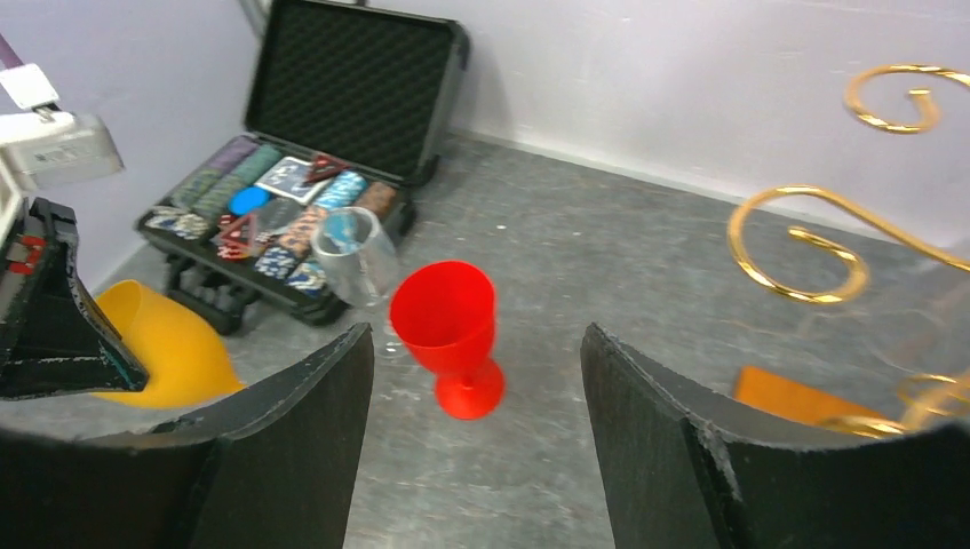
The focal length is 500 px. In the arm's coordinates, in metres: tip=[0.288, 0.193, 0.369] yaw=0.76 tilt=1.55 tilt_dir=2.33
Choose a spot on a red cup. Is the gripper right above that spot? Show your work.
Red cup: pixel (443, 302)
Where the gripper would land: (526, 547)
Offset right in the image ≈ -0.060 m
Offset up in the image ≈ 0.174 m
Image right, in the arm's axes = (cos(yaw), sin(yaw)) = (cos(0.76), sin(0.76)) = (0.725, 0.689)
Image up, in the arm's axes = (-sin(yaw), cos(yaw)) = (-0.689, 0.725)
Move = offset right · image right + offset up · image up = -0.060 · (0.725, 0.689) + 0.174 · (-0.689, 0.725) = (-0.163, 0.085) m
Target = tip + move = (0.288, 0.193) + (-0.163, 0.085) = (0.125, 0.278) m
Distance to move = √((-0.163)² + 0.085²) = 0.184 m
Lined up (within 0.02 m)? 0.184 ≥ 0.02, so no
